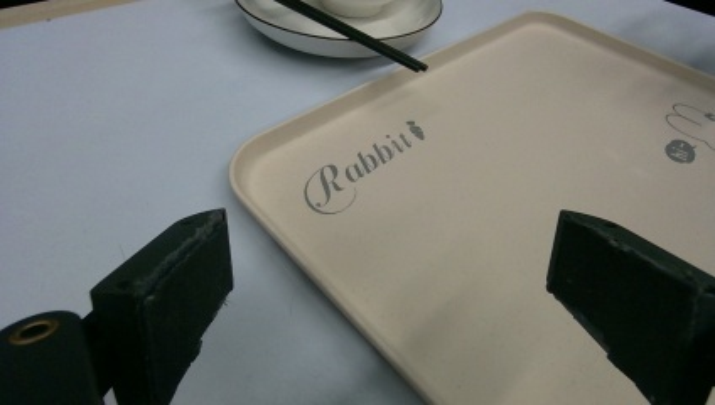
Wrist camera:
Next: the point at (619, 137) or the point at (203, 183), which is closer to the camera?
The point at (203, 183)
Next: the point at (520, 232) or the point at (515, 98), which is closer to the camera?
The point at (520, 232)
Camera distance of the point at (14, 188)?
20.0 centimetres
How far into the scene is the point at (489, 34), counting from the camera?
34.1 centimetres
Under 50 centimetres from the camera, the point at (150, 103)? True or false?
True
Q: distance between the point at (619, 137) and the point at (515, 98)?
8.0 centimetres
